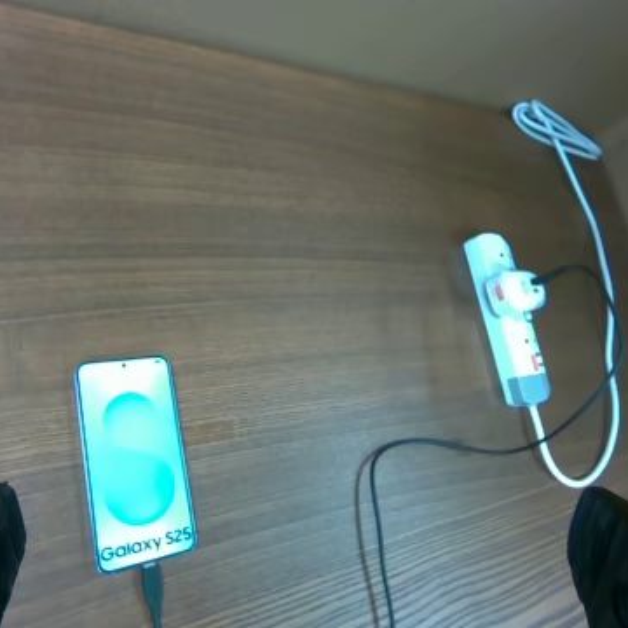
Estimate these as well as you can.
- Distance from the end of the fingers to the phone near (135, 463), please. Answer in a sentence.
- The separation between the fingertips and the phone near (135, 463) measures 340 millimetres.
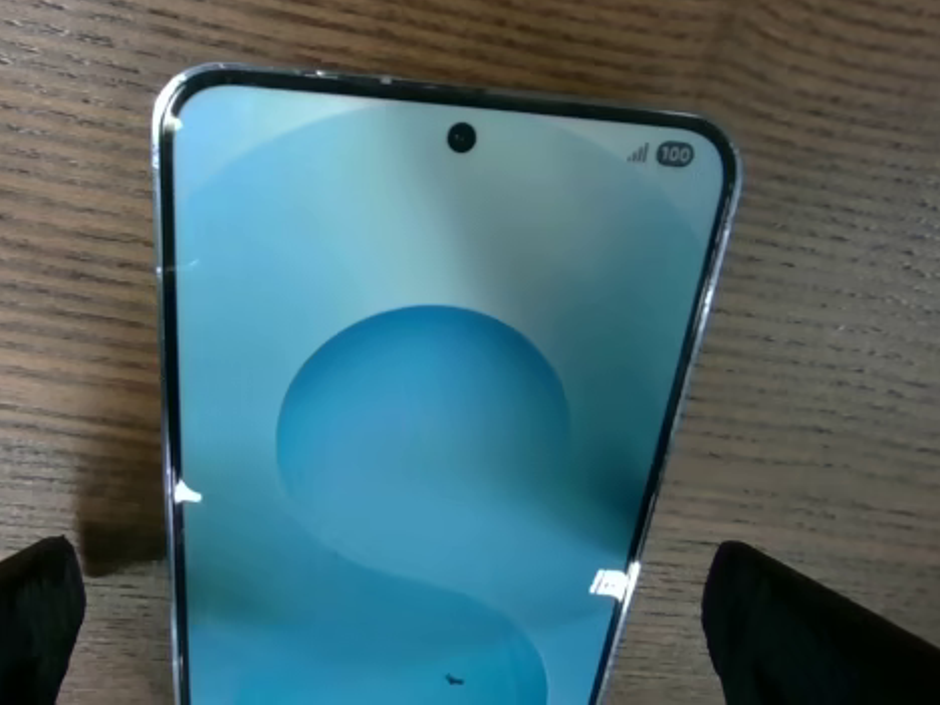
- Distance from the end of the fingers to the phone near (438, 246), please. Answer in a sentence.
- The separation between the fingertips and the phone near (438, 246) measures 48 millimetres.
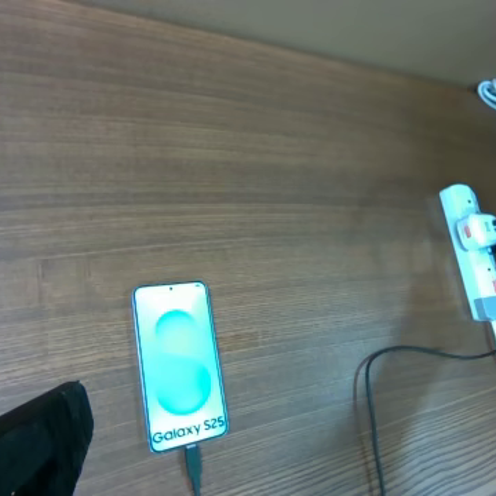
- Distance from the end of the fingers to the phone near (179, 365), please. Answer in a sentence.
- The separation between the fingertips and the phone near (179, 365) measures 341 millimetres.
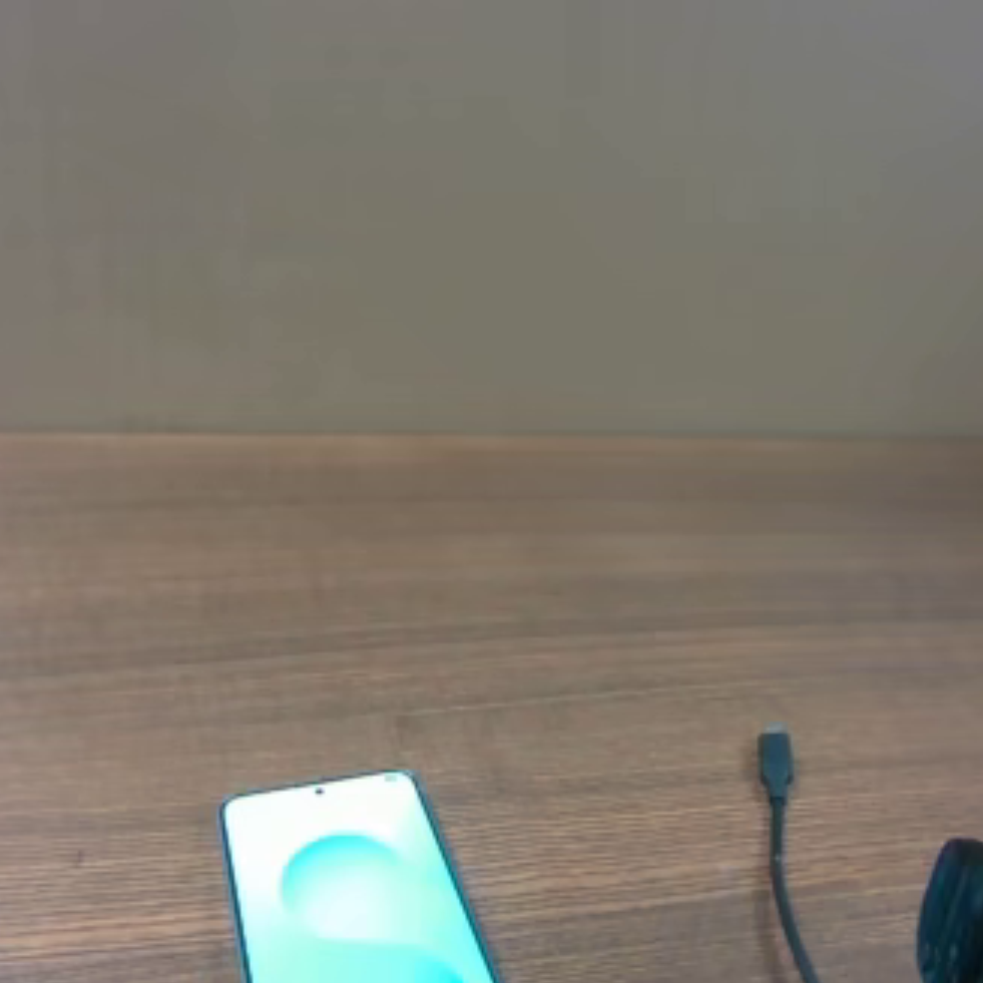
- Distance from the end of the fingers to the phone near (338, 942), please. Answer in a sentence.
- The separation between the fingertips and the phone near (338, 942) measures 206 millimetres.
